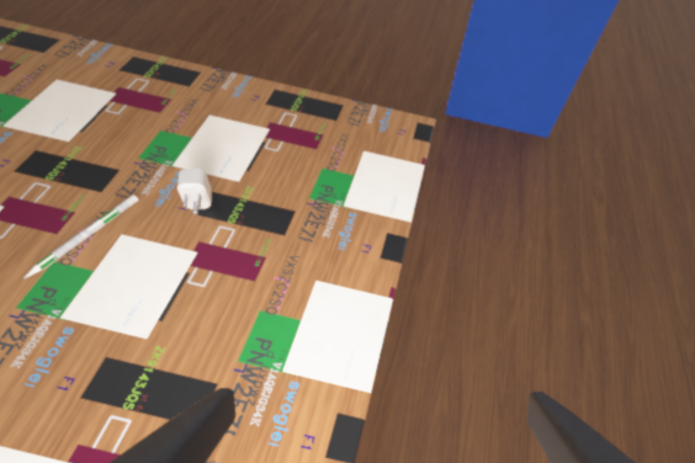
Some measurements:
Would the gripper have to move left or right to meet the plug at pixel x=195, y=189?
left
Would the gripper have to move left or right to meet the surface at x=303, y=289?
left
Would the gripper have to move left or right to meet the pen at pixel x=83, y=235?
left
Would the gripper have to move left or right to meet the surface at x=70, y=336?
left
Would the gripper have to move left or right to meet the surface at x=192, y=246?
left
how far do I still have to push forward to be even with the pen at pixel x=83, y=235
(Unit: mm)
270 mm
